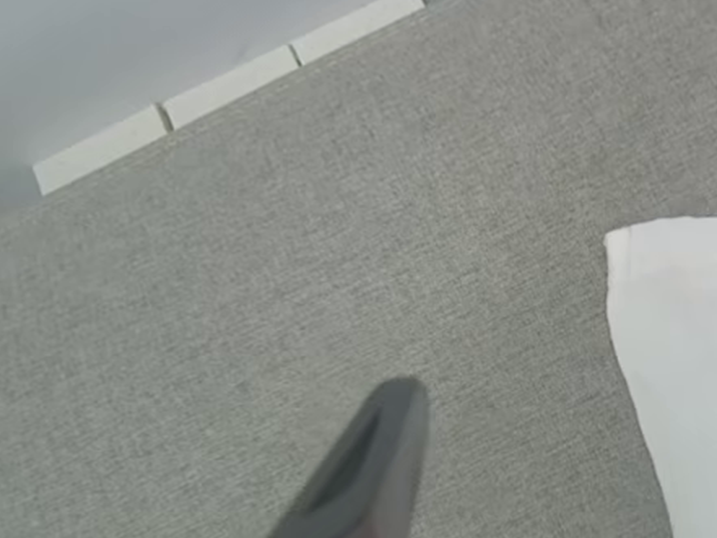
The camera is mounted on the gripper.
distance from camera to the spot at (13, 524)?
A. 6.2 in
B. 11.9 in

B.

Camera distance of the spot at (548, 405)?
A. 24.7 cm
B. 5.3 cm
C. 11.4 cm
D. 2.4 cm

A.

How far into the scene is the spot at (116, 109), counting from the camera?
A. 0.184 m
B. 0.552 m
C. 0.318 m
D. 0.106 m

B.

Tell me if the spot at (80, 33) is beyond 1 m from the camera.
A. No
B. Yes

A.

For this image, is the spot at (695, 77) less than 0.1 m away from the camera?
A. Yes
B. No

B.

